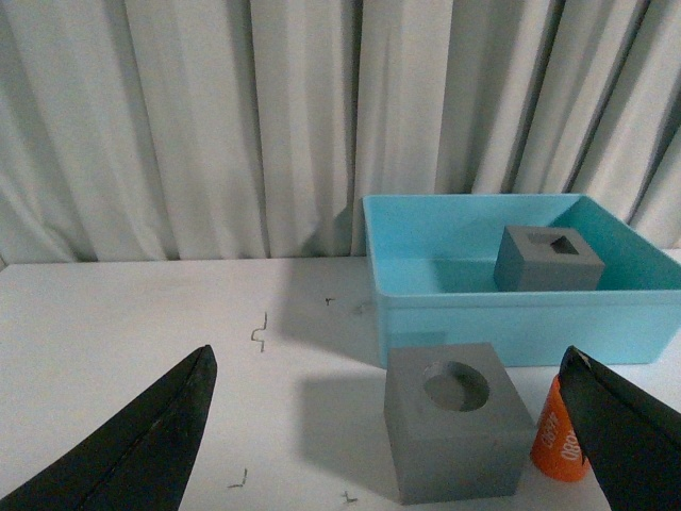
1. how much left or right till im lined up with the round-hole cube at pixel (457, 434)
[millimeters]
70 millimeters to the right
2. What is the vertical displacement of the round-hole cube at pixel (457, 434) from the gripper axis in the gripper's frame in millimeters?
175 millimeters down
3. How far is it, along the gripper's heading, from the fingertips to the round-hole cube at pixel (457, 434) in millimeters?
111 millimeters
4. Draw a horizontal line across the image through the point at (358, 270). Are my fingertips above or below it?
below
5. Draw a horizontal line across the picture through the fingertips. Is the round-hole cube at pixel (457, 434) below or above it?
below
